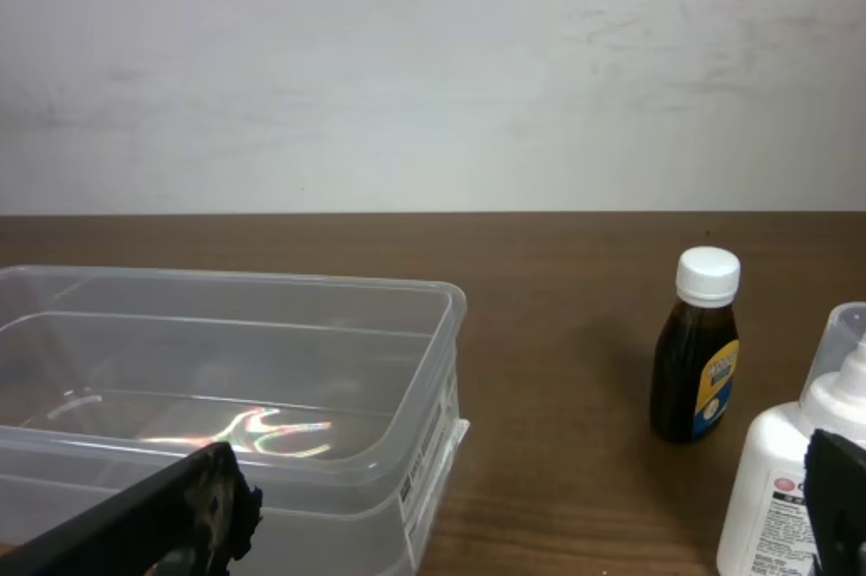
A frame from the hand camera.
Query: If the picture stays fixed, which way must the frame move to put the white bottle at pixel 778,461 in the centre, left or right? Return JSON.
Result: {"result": "right"}
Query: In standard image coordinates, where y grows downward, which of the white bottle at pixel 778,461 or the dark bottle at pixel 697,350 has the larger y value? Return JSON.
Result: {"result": "the white bottle"}
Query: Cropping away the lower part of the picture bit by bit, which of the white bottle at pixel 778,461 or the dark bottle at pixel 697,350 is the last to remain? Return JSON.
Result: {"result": "the dark bottle"}
